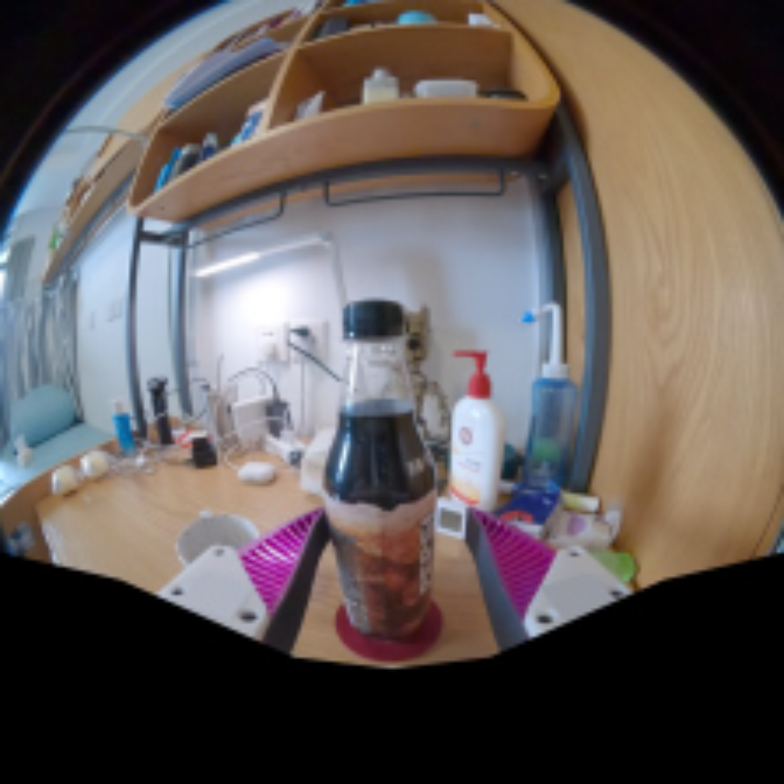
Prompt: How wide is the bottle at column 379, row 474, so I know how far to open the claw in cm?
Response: 5.1

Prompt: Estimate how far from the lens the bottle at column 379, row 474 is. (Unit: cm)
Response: 13.6

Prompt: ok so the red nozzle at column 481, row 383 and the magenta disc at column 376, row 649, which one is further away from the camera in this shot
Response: red nozzle

